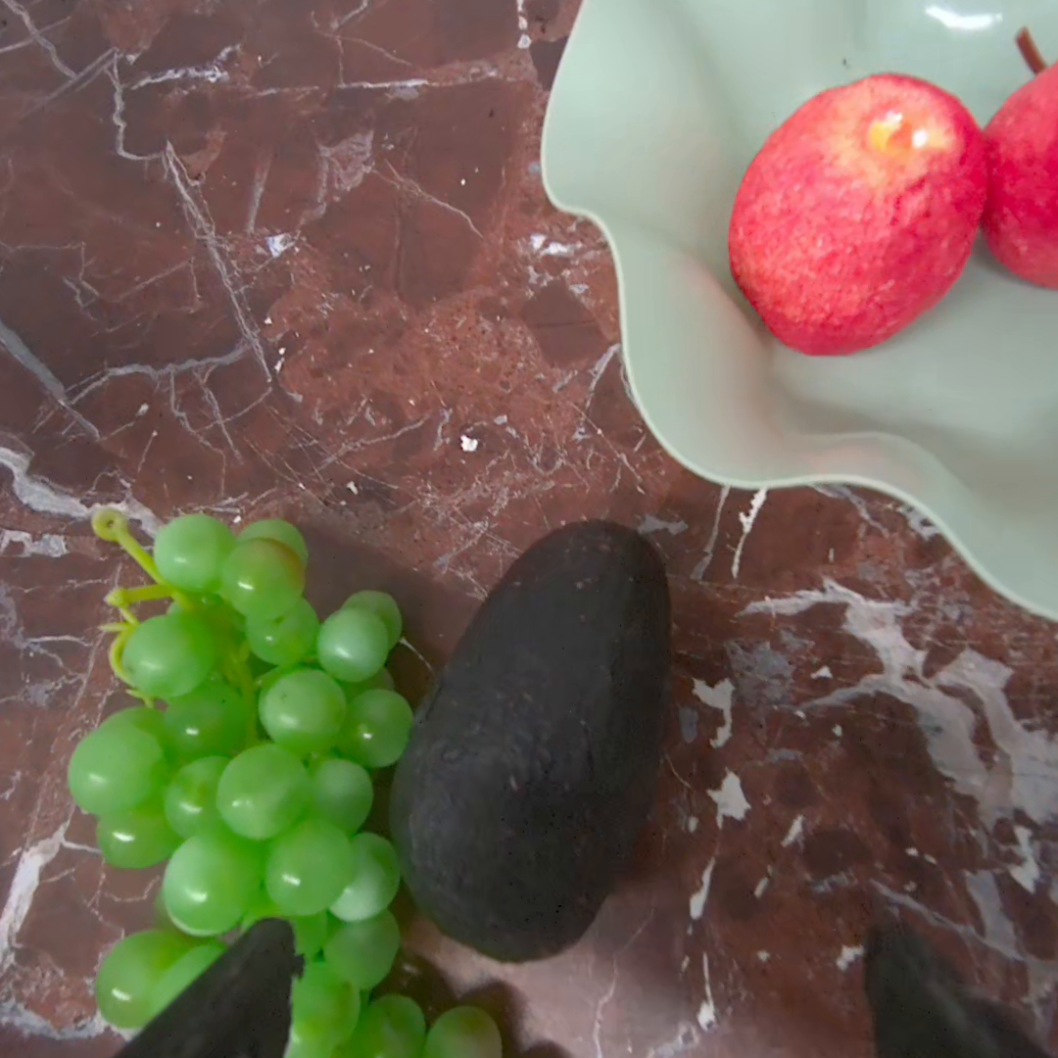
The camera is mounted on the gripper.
How wide does the hand have to open to take the dark avocado?
52 mm
Compute the depth of the dark avocado in camera coordinates.
130 mm
